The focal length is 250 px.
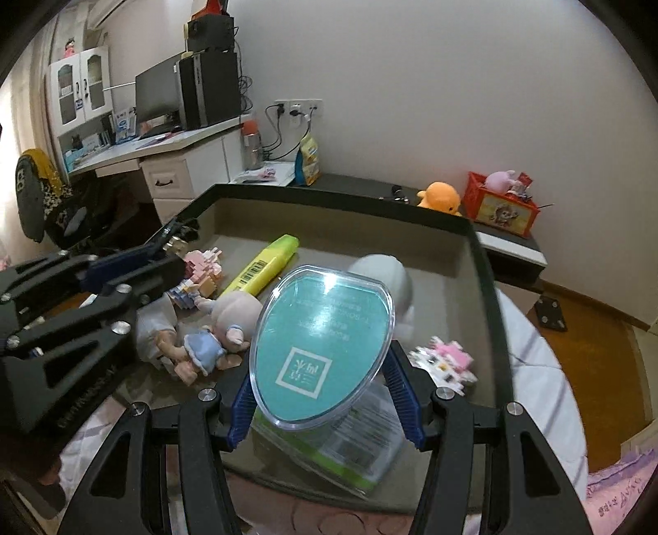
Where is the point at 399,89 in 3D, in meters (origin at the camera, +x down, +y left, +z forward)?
(-0.824, -0.326, 0.822)

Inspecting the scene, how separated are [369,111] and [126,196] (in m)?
2.112

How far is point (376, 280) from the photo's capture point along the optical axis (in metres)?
0.109

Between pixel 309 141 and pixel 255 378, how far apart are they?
1151 mm

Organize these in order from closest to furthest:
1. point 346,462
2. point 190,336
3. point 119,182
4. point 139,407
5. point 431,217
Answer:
point 139,407 < point 346,462 < point 190,336 < point 431,217 < point 119,182

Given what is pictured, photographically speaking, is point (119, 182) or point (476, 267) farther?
point (119, 182)

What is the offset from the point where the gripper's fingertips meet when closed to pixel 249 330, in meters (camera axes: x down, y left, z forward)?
(-0.007, 0.046, 0.018)

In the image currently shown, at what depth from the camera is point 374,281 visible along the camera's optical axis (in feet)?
0.359

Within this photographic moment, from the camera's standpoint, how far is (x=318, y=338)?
0.313 feet

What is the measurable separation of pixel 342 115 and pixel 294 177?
0.375 m

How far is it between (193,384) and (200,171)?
3.216ft

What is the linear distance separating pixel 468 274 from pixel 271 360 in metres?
0.181

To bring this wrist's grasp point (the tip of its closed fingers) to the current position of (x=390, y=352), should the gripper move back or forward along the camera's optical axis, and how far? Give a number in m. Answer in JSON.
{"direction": "back", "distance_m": 0.027}

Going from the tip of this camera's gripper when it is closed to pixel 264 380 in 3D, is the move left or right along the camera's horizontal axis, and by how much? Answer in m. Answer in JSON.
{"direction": "left", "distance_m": 0.023}

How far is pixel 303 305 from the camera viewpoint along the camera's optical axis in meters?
0.105

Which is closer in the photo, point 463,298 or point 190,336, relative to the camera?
point 190,336

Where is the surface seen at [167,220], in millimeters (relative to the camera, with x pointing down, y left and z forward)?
(-290, 740, 1010)

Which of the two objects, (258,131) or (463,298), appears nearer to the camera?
(463,298)

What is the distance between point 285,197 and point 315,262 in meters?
0.075

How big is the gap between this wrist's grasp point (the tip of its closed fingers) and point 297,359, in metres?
0.040

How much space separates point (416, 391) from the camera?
3.07 inches

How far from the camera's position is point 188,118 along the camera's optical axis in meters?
0.825

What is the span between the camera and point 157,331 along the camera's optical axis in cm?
13.5

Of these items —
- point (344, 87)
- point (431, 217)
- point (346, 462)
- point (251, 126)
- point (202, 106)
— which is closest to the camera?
point (346, 462)

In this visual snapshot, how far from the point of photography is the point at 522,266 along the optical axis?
807 mm

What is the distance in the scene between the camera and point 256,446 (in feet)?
0.402

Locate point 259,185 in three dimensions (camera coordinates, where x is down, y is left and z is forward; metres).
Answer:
(-0.101, 0.067, 0.247)
